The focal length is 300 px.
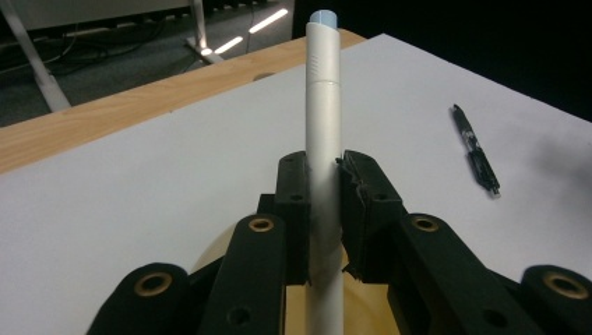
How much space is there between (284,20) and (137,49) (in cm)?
102.2

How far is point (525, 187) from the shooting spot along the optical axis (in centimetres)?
29.1

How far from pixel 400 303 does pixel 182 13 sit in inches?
89.31

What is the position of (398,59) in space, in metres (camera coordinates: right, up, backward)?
(0.156, 0.167, -0.462)

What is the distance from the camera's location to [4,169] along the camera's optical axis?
0.874ft

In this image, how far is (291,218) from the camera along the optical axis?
0.071 m

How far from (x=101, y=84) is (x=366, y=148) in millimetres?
1524

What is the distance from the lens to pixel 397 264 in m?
0.069

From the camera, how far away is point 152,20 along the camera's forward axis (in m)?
1.858

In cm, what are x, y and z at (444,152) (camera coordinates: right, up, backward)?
(15.5, 1.6, -31.5)

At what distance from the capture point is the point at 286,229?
0.071 metres

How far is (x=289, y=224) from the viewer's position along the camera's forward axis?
7.1cm

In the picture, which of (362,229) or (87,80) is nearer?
(362,229)

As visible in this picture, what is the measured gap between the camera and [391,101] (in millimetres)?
376

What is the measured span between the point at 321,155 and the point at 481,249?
21.1 cm

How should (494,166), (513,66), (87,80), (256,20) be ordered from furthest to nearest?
(256,20), (87,80), (513,66), (494,166)

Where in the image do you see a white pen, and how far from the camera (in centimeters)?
(323, 140), 9.0 centimeters

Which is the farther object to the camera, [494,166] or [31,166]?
[494,166]
